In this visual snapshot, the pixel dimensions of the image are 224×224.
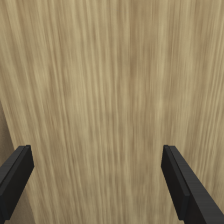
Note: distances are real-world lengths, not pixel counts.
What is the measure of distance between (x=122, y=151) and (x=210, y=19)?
0.25 metres

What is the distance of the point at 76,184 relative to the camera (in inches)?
16.73

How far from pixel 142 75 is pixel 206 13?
0.12m

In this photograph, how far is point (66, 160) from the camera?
1.314 ft

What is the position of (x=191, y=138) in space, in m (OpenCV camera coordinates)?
(0.141, 0.047, 0.386)

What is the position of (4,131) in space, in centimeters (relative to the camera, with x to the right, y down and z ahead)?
(-56.3, 10.1, 111.5)

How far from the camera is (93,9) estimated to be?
29.5cm

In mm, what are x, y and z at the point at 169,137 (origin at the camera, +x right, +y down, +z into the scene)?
(102, 45, 385)

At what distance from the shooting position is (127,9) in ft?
0.97

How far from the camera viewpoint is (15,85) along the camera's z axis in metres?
0.34

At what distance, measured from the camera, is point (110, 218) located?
18.39 inches

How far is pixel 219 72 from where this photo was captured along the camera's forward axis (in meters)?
0.34

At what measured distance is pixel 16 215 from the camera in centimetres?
137.6

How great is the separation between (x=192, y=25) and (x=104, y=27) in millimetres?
125

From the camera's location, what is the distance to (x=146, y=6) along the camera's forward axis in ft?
0.97
